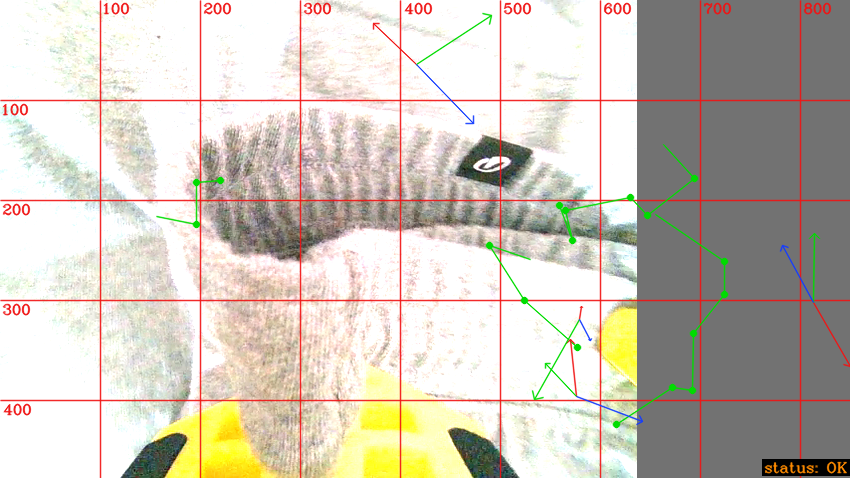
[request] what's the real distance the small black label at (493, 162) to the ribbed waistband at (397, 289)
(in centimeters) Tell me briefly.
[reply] About 5.4 cm.
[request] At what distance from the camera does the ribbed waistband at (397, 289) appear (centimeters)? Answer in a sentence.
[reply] It's roughly 11.5 cm from the lens.
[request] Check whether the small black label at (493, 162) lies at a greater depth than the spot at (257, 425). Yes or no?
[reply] Yes.
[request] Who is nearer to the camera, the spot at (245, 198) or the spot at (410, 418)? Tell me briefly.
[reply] The spot at (410, 418), it seems.
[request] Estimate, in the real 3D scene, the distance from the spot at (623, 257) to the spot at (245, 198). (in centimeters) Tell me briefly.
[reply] Just about 12.6 cm.
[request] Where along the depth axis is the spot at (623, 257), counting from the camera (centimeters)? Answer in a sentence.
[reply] I'd estimate 12.9 cm.
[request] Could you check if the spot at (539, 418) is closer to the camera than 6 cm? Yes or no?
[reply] No.
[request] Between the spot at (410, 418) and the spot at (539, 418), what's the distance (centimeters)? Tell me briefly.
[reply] About 9.5 cm.
